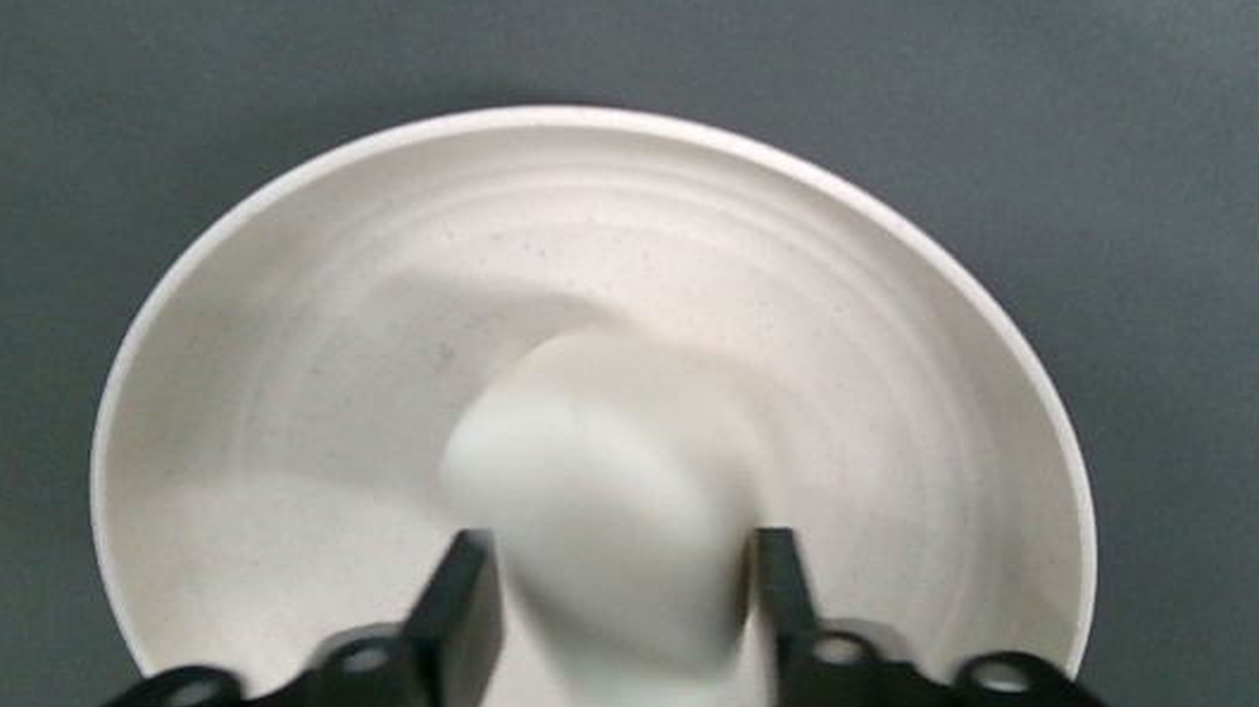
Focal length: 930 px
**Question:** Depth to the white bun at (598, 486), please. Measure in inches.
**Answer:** 6.5 in

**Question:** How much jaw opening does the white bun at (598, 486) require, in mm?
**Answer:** 57 mm

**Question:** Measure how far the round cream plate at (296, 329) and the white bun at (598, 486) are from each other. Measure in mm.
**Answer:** 69 mm

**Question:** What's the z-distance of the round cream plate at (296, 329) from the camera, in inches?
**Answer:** 7.1 in

